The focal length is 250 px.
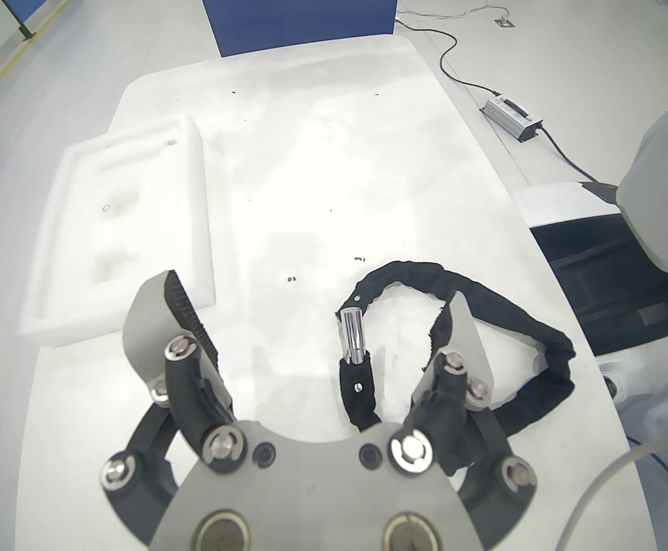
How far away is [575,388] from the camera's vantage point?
213 mm

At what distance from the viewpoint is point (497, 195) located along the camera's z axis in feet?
1.013

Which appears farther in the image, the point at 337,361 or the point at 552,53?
the point at 552,53

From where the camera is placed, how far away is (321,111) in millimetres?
398

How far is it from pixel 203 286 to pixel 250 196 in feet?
0.474

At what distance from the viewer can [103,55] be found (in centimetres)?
178.2

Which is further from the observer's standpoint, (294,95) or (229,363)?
(294,95)

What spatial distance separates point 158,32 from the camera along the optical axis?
1.854m

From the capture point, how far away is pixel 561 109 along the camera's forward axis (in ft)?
4.093

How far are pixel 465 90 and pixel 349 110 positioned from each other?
4.789ft

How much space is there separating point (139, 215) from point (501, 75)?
2.063m

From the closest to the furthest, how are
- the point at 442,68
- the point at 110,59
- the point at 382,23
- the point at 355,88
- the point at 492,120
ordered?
1. the point at 355,88
2. the point at 382,23
3. the point at 492,120
4. the point at 442,68
5. the point at 110,59

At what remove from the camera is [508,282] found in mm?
261

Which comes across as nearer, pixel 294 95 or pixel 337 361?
pixel 337 361

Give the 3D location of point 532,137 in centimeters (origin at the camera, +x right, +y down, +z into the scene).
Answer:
(104.8, -70.5, 115.6)

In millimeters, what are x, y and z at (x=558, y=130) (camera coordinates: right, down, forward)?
(1238, -778, 1186)

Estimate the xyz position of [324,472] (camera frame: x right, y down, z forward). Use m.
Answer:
(0.001, 0.044, 0.055)

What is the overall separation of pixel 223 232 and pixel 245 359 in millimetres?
162

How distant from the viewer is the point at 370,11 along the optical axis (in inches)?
19.20

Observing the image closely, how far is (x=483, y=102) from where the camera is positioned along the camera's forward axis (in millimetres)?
1293

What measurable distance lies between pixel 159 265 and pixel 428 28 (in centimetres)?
245.1

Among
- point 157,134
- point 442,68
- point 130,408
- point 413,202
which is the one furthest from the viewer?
point 442,68

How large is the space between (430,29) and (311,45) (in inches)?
75.71
